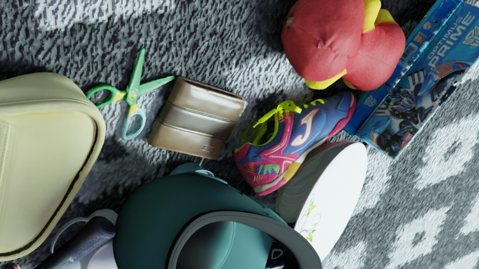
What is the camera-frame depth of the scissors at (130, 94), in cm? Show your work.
Edge pixels: (87, 97), (144, 48)
Real span across the line of sight ≈ 9.4 cm
Span in pixels = sqrt((144 - 87)^2 + (97 - 48)^2) = 75 px
Focal length ≈ 580 px
Distance = focal length * real span / span in pixels = 580 * 9.4 / 75 = 72.7 cm
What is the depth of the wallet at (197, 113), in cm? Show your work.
Edge pixels: (160, 109), (230, 135)
Real span across the line of sight ≈ 10.1 cm
Span in pixels = sqrt((230 - 160)^2 + (135 - 109)^2) = 75 px
Distance = focal length * real span / span in pixels = 580 * 10.1 / 75 = 78.1 cm
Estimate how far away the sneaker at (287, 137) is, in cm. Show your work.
Edge pixels: (252, 188), (350, 92)
Real span across the line of sight ≈ 20.0 cm
Span in pixels = sqrt((350 - 252)^2 + (188 - 92)^2) = 137 px
Distance = focal length * real span / span in pixels = 580 * 20.0 / 137 = 84.7 cm
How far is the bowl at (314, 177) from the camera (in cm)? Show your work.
Edge pixels: (274, 205), (367, 154)
Real span across the line of sight ≈ 17.1 cm
Span in pixels = sqrt((367 - 274)^2 + (205 - 154)^2) = 106 px
Distance = focal length * real span / span in pixels = 580 * 17.1 / 106 = 93.6 cm
